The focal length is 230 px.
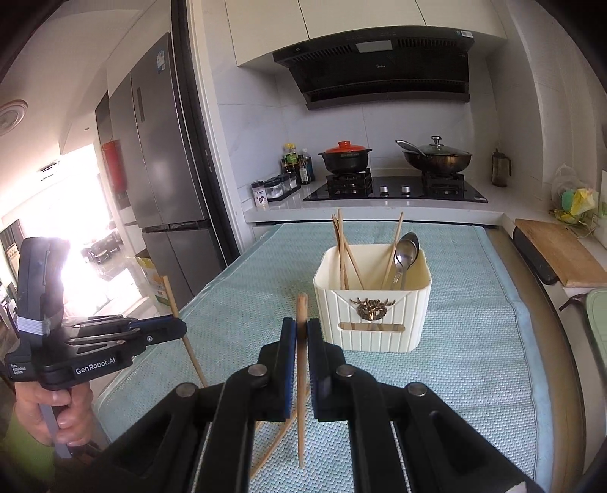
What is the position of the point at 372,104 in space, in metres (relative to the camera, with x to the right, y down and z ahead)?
(0.394, -0.855, 1.004)

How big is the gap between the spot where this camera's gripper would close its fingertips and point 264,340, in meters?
0.307

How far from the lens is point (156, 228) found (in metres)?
1.290

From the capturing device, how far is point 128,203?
6.159 ft

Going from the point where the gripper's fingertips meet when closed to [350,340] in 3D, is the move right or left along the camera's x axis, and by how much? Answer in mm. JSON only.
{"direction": "right", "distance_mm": 77}

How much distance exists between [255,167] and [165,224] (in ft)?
2.130

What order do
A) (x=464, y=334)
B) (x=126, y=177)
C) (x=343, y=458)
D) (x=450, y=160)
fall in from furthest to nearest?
(x=126, y=177) > (x=450, y=160) > (x=464, y=334) > (x=343, y=458)

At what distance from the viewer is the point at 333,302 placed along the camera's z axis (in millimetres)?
305

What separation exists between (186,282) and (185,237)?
38.3cm

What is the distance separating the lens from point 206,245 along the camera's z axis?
3.663 feet

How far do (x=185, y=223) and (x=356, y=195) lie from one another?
86.0cm

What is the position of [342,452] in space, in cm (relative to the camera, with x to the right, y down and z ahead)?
(5.1, 22.9, 20.9)

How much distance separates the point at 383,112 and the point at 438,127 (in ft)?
1.028

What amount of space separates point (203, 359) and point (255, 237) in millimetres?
729

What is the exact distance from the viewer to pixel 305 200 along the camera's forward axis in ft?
3.114

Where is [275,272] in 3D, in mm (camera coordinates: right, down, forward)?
(-64, 26, 615)

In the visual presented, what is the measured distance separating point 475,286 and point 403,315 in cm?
27.0

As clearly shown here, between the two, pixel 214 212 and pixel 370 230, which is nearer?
pixel 370 230

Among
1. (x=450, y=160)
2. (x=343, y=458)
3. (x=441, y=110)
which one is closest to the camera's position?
(x=343, y=458)

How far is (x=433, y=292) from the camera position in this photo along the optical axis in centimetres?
42.1

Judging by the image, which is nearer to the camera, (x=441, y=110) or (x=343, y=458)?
(x=343, y=458)

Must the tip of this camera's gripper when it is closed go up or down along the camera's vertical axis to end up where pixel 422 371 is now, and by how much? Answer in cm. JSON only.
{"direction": "down", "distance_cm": 12.4}

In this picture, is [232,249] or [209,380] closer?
[209,380]

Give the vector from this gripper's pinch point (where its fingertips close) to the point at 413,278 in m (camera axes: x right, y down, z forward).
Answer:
(0.176, -0.012, 0.203)

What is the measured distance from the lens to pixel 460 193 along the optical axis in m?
0.736

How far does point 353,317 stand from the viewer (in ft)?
1.014

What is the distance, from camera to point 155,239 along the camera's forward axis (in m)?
1.353
